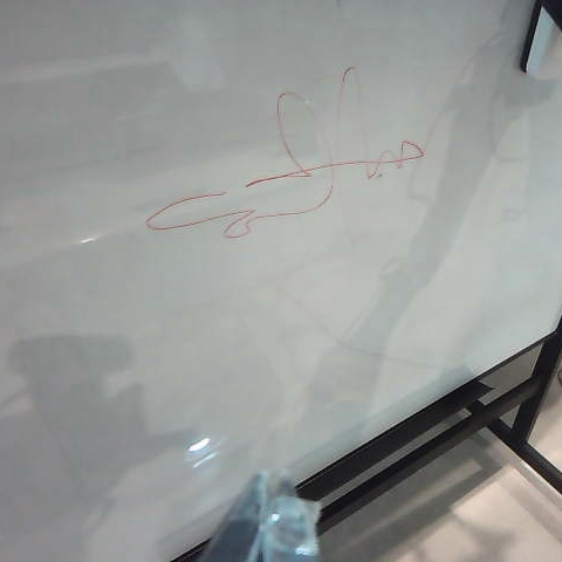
Query: Ignoring left-right and up-down, how far ahead of the fingers along the tool axis is the board at (114, 117)? I need it in centimetres.
Result: In the gripper's forward direction, the gap from the tips to the board at (114, 117) measures 32.4 cm.
Query: Checking alignment with the board at (114, 117): does the arm go left or right?
Result: Relative to the gripper, the board at (114, 117) is on the left.
Query: you're the gripper. is the writing at (292, 176) less than 25 cm from your fingertips?
Result: No
